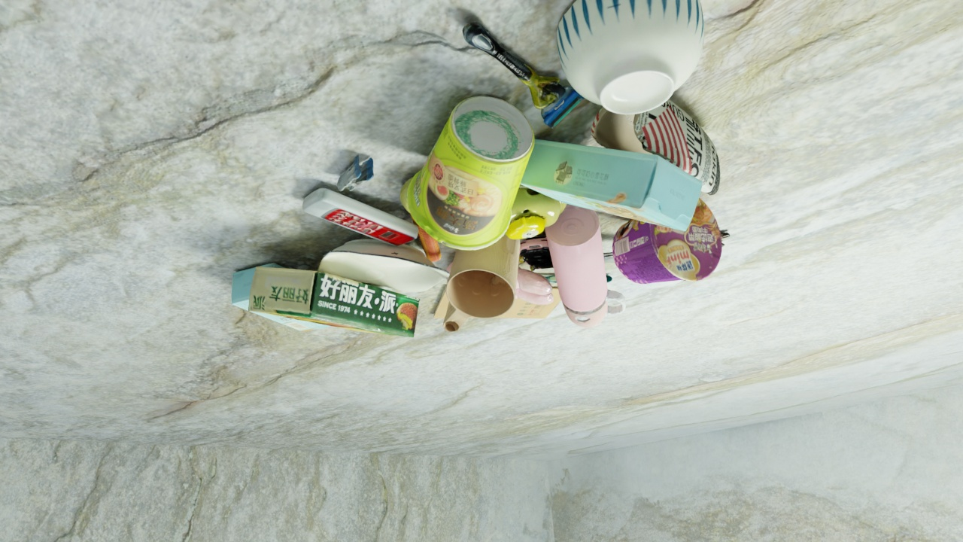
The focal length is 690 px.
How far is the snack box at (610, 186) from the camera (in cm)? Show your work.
Edges: (529, 159), (698, 201)
Actual span parallel to the image plane ≈ 16.8 cm
Span in the image = sqrt((698 - 529)^2 + (201 - 159)^2) = 174 px
Depth = focal length * actual span / span in the image = 690 * 16.8 / 174 = 66.6 cm
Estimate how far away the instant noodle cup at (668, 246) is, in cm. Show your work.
Edges: (616, 265), (728, 233)
Actual span parallel to the image plane ≈ 14.5 cm
Span in the image = sqrt((728 - 616)^2 + (265 - 233)^2) = 116 px
Depth = focal length * actual span / span in the image = 690 * 14.5 / 116 = 86.2 cm
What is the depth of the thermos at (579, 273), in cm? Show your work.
Edges: (565, 207), (598, 323)
Actual span parallel to the image plane ≈ 15.5 cm
Span in the image = sqrt((598 - 565)^2 + (323 - 207)^2) = 121 px
Depth = focal length * actual span / span in the image = 690 * 15.5 / 121 = 88.4 cm
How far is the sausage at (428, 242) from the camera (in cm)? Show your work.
Edges: (419, 225), (436, 261)
Actual span parallel to the image plane ≈ 5.2 cm
Span in the image = sqrt((436 - 419)^2 + (261 - 225)^2) = 40 px
Depth = focal length * actual span / span in the image = 690 * 5.2 / 40 = 89.7 cm
